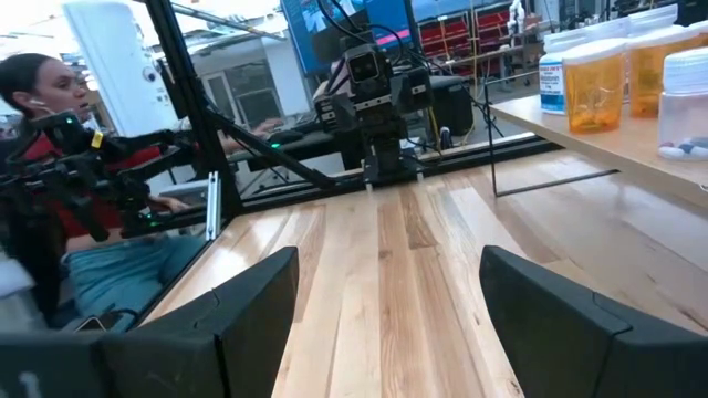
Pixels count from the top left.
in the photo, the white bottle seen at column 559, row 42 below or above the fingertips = above
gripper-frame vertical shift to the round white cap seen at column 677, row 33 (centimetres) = 8 up
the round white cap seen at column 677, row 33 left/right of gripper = right
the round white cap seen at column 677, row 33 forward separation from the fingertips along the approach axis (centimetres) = 22
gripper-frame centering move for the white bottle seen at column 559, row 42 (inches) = 8 right / 3 up
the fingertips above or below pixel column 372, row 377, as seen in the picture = above
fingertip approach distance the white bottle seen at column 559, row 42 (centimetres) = 33
